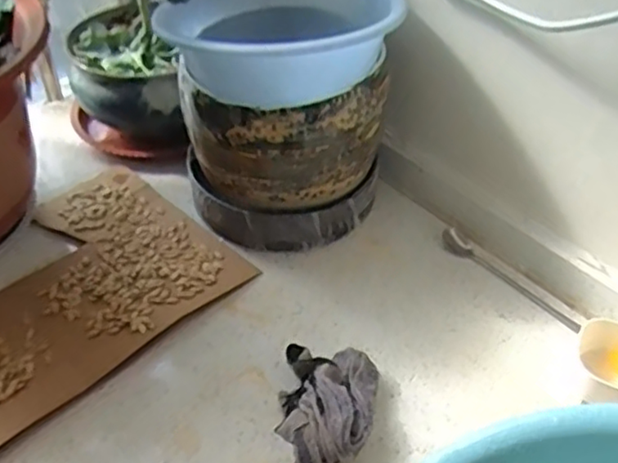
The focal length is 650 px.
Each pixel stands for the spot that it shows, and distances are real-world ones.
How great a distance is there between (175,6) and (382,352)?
38.3 centimetres

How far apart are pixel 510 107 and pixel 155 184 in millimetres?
419

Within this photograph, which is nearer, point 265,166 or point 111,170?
point 265,166

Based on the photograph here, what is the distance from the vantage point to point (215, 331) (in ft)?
2.04

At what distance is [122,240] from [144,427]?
226 millimetres

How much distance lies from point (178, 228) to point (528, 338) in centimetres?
38.1

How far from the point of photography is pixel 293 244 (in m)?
0.70

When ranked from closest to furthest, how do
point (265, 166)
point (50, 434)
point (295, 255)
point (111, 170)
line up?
point (50, 434) < point (265, 166) < point (295, 255) < point (111, 170)

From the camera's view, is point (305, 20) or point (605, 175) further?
point (305, 20)

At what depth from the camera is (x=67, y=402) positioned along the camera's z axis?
0.56 metres

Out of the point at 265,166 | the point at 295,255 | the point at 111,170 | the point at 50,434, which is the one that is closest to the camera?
the point at 50,434

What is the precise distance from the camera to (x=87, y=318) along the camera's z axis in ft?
2.02

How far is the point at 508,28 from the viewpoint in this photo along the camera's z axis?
1.921 ft

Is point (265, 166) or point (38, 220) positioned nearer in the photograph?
point (265, 166)

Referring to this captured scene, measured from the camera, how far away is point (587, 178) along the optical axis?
0.60m

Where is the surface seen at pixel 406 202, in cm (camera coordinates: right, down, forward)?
(11.3, -3.4, 75.4)

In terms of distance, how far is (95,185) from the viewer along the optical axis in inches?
30.19

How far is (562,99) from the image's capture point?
582 millimetres

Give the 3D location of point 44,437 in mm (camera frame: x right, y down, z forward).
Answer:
(-217, 169, 537)

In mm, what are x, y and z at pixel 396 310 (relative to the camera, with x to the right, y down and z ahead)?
(87, 79, 647)

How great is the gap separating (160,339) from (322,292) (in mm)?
164

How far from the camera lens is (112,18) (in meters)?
0.84

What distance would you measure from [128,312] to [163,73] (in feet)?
0.98
